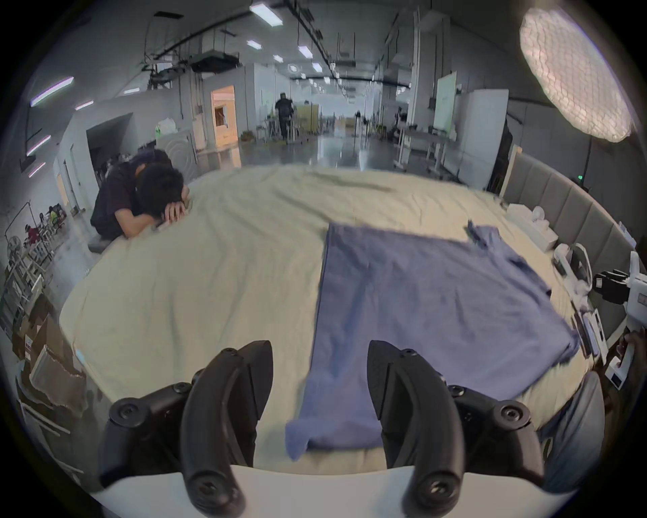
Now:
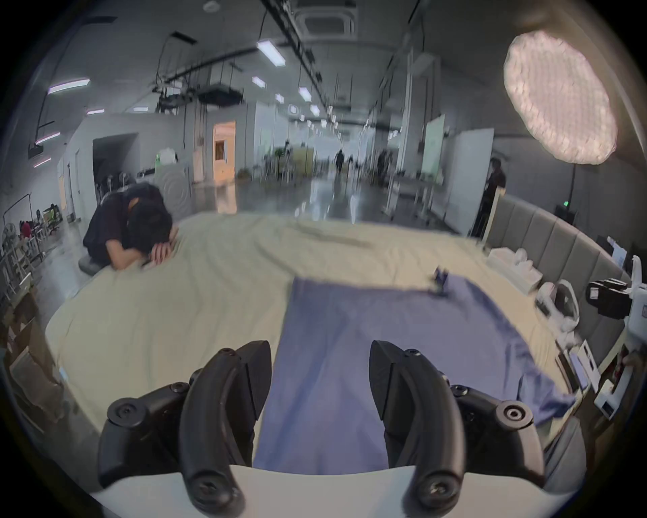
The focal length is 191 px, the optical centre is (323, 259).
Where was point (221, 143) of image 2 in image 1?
[221, 108]
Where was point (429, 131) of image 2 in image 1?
[441, 87]
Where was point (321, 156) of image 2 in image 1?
[327, 113]
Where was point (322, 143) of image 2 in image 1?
[327, 101]
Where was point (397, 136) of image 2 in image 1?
[405, 91]
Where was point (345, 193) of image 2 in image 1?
[354, 149]
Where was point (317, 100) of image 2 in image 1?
[318, 57]
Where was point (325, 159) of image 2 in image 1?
[330, 116]
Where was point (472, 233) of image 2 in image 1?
[488, 190]
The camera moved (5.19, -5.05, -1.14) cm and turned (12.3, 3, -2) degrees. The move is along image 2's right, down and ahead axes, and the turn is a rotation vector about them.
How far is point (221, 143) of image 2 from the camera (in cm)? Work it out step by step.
Match in image 1: (221, 108)
Lens distortion: too large to triangulate
Depth ≈ 580.2 cm
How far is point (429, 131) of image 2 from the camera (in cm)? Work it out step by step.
Match in image 1: (441, 87)
Lens distortion: too large to triangulate
Depth ≈ 337.4 cm
